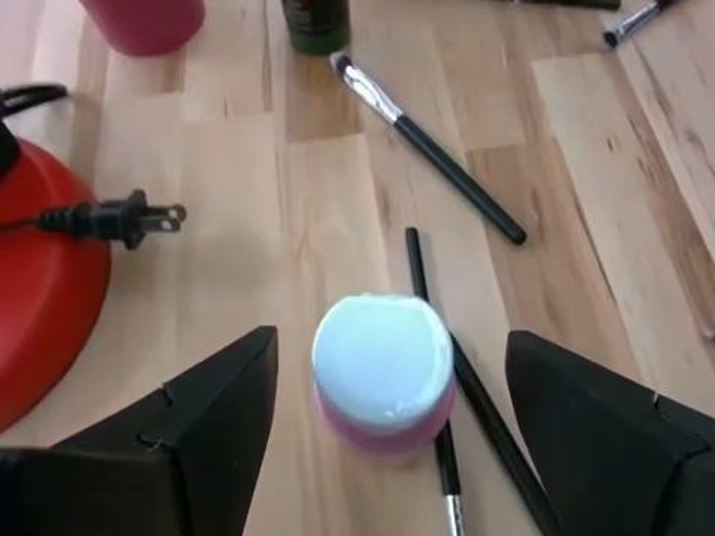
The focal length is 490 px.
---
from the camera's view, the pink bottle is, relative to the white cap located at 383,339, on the left.
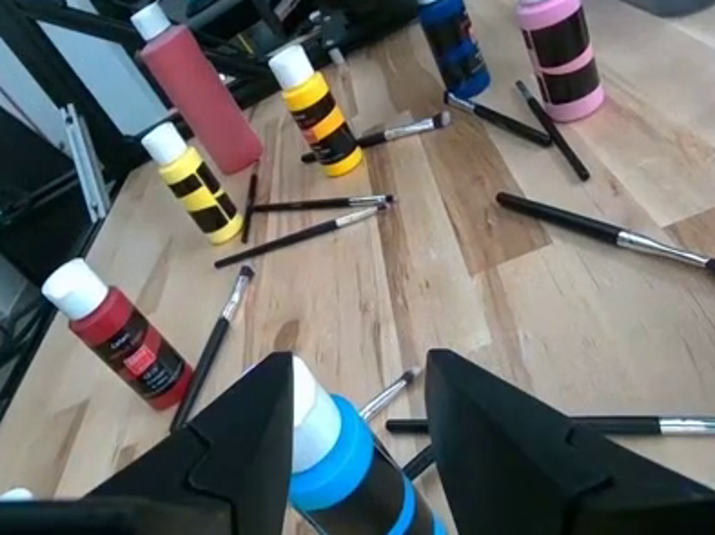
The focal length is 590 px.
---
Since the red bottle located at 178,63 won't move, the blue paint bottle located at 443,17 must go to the left in the image to meet it.
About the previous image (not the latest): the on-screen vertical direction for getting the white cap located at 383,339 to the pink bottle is up
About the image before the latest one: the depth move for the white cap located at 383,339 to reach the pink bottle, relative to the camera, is farther
